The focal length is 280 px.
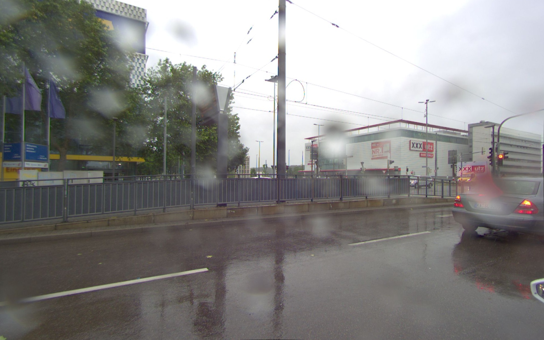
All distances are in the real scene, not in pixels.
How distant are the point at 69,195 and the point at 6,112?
107 feet

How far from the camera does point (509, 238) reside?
6.04 metres

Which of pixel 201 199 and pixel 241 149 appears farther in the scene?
pixel 241 149

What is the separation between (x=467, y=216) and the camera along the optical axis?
6592mm

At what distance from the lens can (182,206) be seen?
26.2ft

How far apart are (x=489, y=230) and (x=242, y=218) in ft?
19.5

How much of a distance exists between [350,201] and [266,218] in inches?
163

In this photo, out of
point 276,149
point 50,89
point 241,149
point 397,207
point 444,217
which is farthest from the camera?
point 241,149

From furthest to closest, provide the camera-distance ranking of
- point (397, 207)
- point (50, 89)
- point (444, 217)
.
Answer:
point (50, 89) → point (397, 207) → point (444, 217)

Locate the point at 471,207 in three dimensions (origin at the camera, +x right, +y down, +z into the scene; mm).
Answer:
(4675, 800, 6591)

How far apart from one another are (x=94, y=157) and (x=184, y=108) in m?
18.2

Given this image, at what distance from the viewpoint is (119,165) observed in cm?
5111

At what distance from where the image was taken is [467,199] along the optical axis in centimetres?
669

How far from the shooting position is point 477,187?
21.4 feet

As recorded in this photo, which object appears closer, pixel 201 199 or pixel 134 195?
pixel 134 195

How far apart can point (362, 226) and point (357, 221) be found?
676 millimetres

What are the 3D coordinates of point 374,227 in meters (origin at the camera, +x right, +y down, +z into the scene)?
(4.22, 2.22, 11.64)

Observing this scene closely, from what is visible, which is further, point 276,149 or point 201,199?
point 276,149

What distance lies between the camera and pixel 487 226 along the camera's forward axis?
629 centimetres

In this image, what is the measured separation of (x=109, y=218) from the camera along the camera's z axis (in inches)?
260

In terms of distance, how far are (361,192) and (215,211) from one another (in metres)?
6.26

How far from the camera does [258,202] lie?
901cm

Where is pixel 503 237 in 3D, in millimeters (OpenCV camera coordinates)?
(4963, 1355, 6033)
